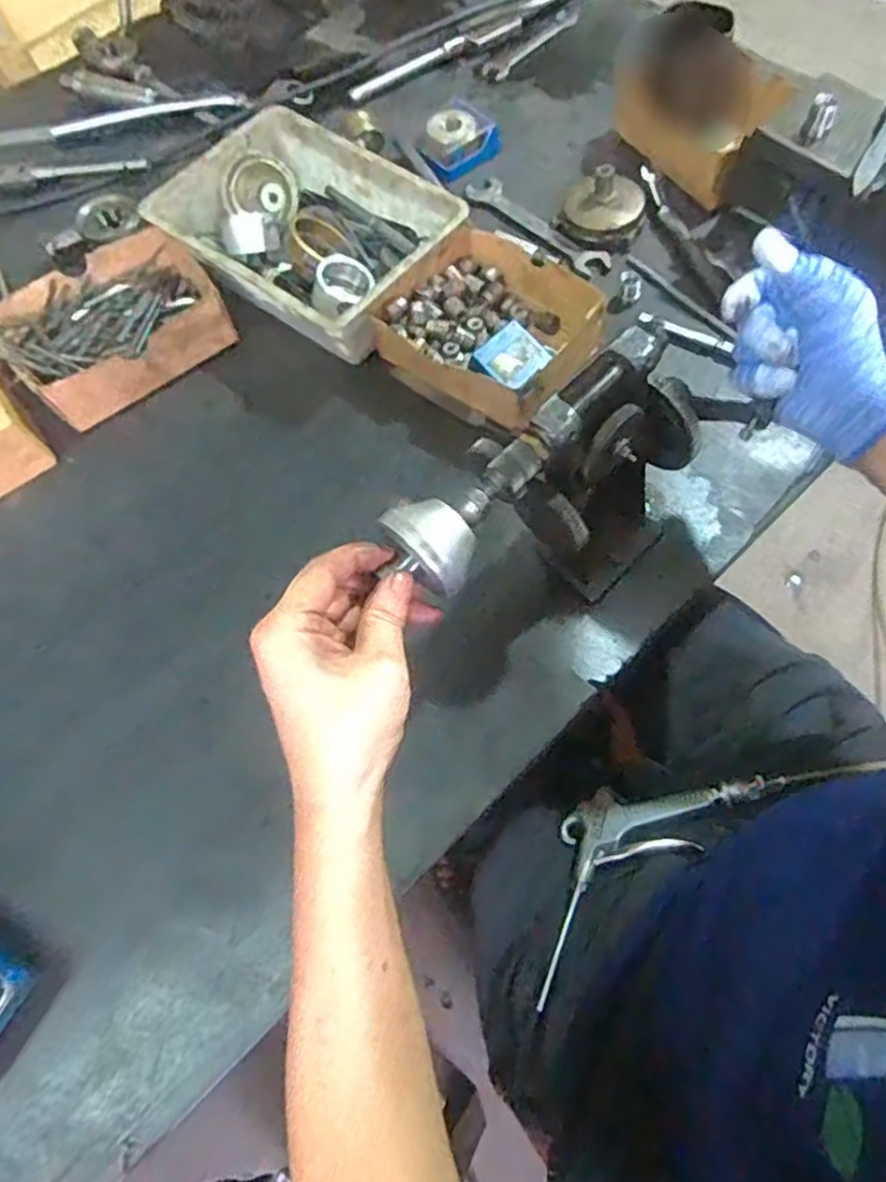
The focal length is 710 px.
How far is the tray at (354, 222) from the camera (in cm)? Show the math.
Endpoints: (142, 201), (374, 350)
True size ~ 24.7 cm
Apparent size = sqrt((374 - 142)**2 + (350 - 201)**2) = 276 px
Distance from the camera = focal length * true size / apparent size = 710 * 24.7 / 276 = 63.5 cm
